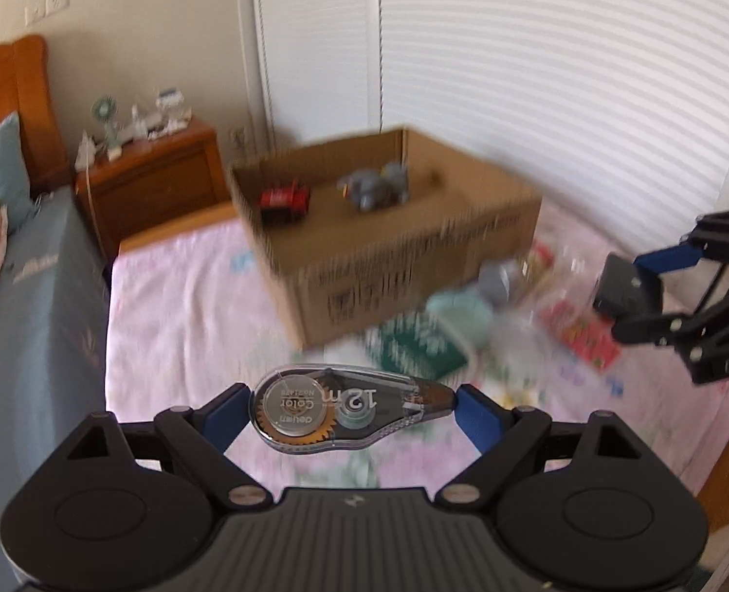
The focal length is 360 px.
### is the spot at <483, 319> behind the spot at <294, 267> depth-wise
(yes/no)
No.

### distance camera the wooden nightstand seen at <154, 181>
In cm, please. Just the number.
93.1

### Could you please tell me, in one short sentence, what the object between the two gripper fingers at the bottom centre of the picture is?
It is a correction tape dispenser with a clear case.

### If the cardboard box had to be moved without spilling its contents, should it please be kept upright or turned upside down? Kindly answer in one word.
Upright

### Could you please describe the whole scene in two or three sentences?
A black gripper with blue pads holds a correction tape dispenser above a table with a pinkish cover. On the table are an open cardboard box with a red object and a grey object inside, and a clutter of packets and other items. A bed and a wooden nightstand are in the background on the left, and a white slatted surface is on the right.

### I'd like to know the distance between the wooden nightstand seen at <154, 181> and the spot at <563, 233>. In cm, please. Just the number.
106.7

